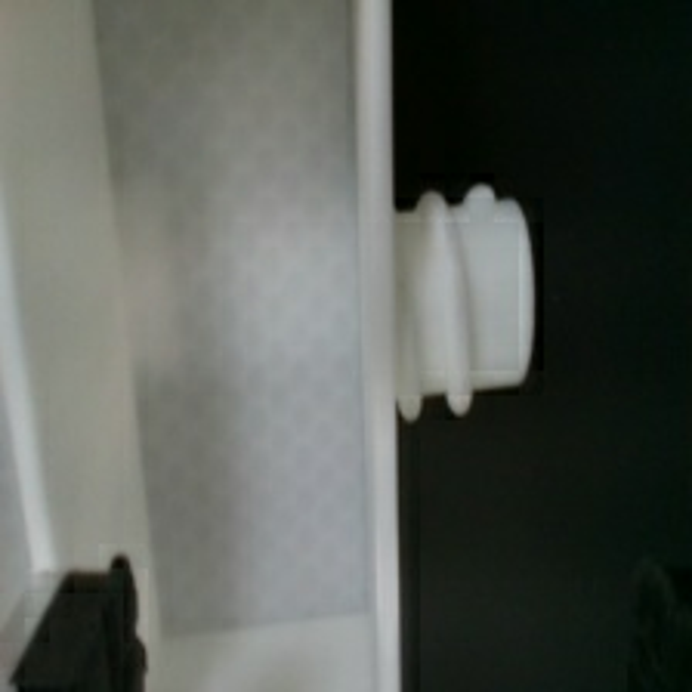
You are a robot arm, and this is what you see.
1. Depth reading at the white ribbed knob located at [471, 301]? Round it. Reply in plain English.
Roughly 9 cm.
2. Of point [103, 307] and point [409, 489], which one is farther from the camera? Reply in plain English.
Farther: point [409, 489]
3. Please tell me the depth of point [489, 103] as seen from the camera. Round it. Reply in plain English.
It's roughly 12 cm from the lens.
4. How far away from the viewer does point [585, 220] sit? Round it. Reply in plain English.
Maybe 12 cm.
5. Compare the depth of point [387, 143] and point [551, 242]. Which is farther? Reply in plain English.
Point [551, 242] sits farther back.
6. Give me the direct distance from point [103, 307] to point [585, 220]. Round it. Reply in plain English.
roughly 12 cm
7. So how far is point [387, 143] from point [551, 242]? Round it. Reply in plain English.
Looks like 7 cm.
